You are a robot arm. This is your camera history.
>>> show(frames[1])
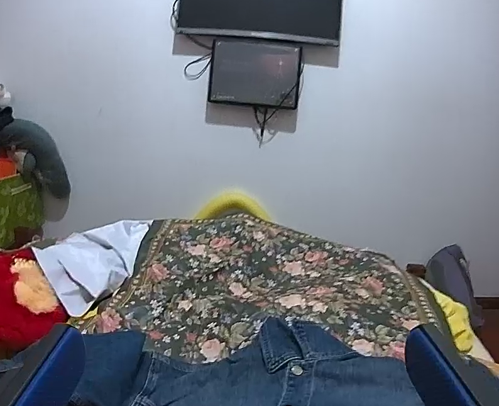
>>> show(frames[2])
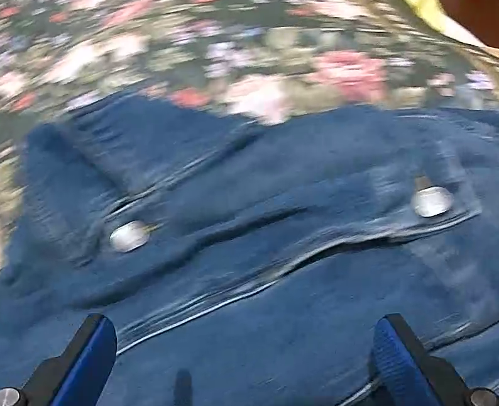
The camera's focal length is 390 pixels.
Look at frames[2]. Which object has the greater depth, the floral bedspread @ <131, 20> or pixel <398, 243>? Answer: The floral bedspread @ <131, 20>.
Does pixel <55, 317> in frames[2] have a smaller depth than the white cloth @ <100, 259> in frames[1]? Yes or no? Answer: Yes.
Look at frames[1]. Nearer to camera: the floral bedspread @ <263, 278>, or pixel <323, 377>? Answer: Pixel <323, 377>.
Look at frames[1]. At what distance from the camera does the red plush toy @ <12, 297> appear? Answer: 63.3 centimeters.
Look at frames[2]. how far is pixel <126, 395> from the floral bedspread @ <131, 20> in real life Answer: 29.5 centimeters.
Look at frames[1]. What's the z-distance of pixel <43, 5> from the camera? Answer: 162.4 centimeters.
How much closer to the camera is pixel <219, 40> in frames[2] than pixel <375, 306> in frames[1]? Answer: 45.7 centimeters.
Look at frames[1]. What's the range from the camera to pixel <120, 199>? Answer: 184.4 centimeters.
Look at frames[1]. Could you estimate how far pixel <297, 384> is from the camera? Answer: 53.5 centimeters.
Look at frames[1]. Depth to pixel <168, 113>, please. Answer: 175.0 centimeters.
